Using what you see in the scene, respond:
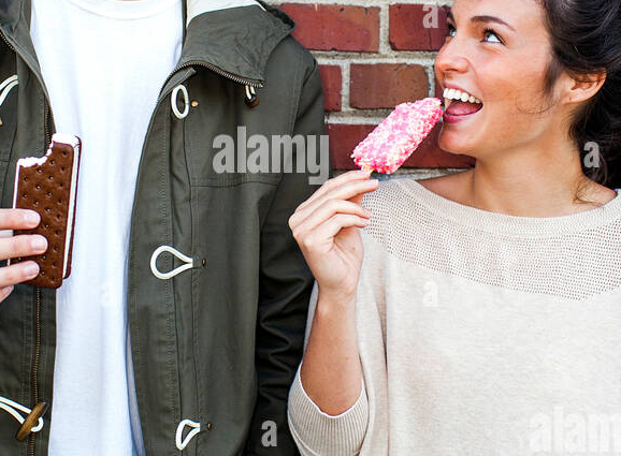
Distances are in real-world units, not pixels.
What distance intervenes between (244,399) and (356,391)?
0.26 metres

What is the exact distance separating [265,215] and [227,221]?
0.11 meters

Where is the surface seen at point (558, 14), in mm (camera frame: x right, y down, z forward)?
(583, -505, 2360)

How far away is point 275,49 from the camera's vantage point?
2.41 metres

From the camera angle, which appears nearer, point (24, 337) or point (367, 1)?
point (24, 337)

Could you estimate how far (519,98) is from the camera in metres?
2.33

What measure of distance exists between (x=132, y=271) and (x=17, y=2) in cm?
66

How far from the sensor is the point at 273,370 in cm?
244

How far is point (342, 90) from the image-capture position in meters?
2.69

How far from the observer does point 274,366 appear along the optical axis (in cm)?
243

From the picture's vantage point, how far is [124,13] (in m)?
2.30

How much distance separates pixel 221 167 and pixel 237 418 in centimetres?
58

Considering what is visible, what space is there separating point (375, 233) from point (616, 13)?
2.57ft

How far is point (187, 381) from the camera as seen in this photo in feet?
7.31

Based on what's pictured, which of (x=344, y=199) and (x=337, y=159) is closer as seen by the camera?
(x=344, y=199)

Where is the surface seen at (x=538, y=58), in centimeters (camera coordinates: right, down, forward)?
(53, -40, 234)

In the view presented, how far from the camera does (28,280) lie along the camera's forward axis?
198cm

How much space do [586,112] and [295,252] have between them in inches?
31.7

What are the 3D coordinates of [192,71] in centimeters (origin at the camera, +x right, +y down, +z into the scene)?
(-27, -36, 224)

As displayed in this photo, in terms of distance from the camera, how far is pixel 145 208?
2.21 m

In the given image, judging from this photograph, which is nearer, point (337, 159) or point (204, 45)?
point (204, 45)
